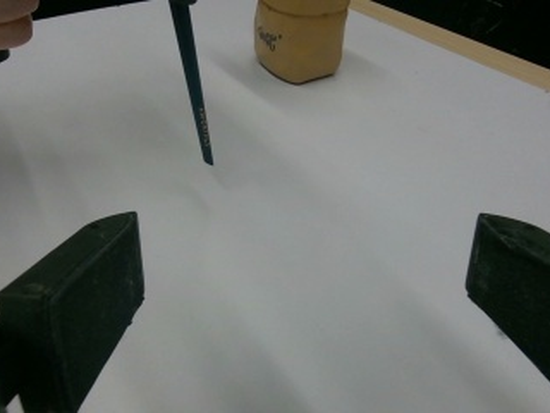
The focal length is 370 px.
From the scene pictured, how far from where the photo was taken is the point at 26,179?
0.230 meters

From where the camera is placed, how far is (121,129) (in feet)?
0.885

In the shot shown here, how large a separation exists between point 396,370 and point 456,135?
0.192 meters

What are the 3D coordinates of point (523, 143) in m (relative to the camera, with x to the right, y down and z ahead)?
(0.181, -0.046, 0.272)

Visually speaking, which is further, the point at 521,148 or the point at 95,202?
the point at 521,148

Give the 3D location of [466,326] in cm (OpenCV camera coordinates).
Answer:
(8.8, 5.5, 17.1)

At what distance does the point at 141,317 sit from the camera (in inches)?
6.65

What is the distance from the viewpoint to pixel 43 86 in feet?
1.011

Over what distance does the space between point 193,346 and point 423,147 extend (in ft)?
0.668

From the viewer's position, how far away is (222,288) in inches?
7.13

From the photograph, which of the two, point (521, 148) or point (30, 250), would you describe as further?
point (521, 148)

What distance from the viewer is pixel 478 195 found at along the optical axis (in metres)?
0.233

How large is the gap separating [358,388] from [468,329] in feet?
0.198

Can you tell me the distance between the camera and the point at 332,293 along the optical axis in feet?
0.593

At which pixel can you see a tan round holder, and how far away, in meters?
(299, 40), 0.296 meters

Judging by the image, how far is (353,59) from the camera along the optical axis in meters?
0.361

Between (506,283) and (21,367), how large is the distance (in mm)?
95

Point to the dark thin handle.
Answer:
[193, 85]

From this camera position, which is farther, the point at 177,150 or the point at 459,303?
the point at 177,150
